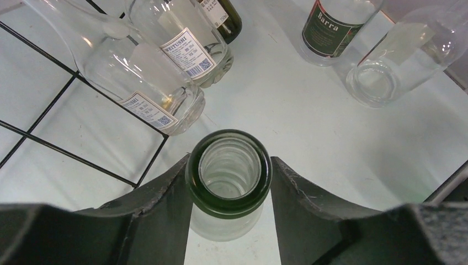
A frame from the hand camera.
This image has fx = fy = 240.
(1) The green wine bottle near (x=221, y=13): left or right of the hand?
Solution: left
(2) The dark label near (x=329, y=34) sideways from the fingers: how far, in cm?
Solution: 15.1 centimeters to the right
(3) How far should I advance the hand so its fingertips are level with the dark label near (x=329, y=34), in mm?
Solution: about 274 millimeters
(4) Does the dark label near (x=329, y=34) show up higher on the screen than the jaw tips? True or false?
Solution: true
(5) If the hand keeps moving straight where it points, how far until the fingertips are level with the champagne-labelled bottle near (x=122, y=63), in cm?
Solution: about 15.6 centimeters
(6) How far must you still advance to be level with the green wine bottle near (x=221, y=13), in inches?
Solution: about 11.9 inches
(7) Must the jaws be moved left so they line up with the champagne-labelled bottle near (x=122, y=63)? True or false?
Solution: true
